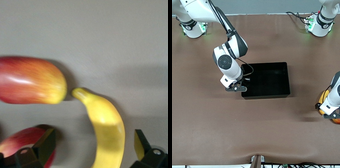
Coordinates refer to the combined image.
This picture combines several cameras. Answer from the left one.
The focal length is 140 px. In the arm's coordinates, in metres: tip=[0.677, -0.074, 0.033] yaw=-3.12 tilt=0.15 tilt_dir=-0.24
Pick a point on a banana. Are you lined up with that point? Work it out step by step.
Banana: pixel (107, 129)
Where the gripper would land: (95, 134)
Offset right in the picture: about 0.015 m
Offset up in the picture: about 0.009 m
Picture right, in the arm's axes = (cos(yaw), sin(yaw)) = (cos(-3.12), sin(-3.12)) = (-1.000, -0.022)
Picture up, in the arm's axes = (-sin(yaw), cos(yaw)) = (0.022, -1.000)
Move = offset right * picture right + offset up * picture up = 0.015 * (-1.000, -0.022) + 0.009 * (0.022, -1.000) = (-0.015, -0.009) m
Target = tip + move = (0.677, -0.074) + (-0.015, -0.009) = (0.662, -0.083) m
Length of the move = sqrt((-0.015)^2 + (-0.009)^2) = 0.017 m
Lined up (within 0.02 m)? 0.017 < 0.02, so yes
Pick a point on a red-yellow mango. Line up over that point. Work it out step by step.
Red-yellow mango: pixel (27, 80)
Where the gripper would land: (95, 134)
Offset right in the picture: about -0.076 m
Offset up in the picture: about 0.070 m
Picture right, in the arm's axes = (cos(yaw), sin(yaw)) = (cos(-3.12), sin(-3.12)) = (-1.000, -0.022)
Picture up, in the arm's axes = (-sin(yaw), cos(yaw)) = (0.022, -1.000)
Move = offset right * picture right + offset up * picture up = -0.076 * (-1.000, -0.022) + 0.070 * (0.022, -1.000) = (0.078, -0.068) m
Target = tip + move = (0.677, -0.074) + (0.078, -0.068) = (0.755, -0.142) m
Length of the move = sqrt(0.078^2 + (-0.068)^2) = 0.103 m
Lined up before the move (within 0.02 m)? 0.103 >= 0.02, so no
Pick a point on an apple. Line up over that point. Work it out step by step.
Apple: pixel (20, 145)
Where the gripper would land: (95, 134)
Offset right in the picture: about -0.089 m
Offset up in the picture: about -0.008 m
Picture right, in the arm's axes = (cos(yaw), sin(yaw)) = (cos(-3.12), sin(-3.12)) = (-1.000, -0.022)
Picture up, in the arm's axes = (-sin(yaw), cos(yaw)) = (0.022, -1.000)
Move = offset right * picture right + offset up * picture up = -0.089 * (-1.000, -0.022) + (-0.008) * (0.022, -1.000) = (0.089, 0.010) m
Target = tip + move = (0.677, -0.074) + (0.089, 0.010) = (0.766, -0.064) m
Length of the move = sqrt(0.089^2 + 0.010^2) = 0.090 m
Lined up before the move (within 0.02 m)? 0.090 >= 0.02, so no
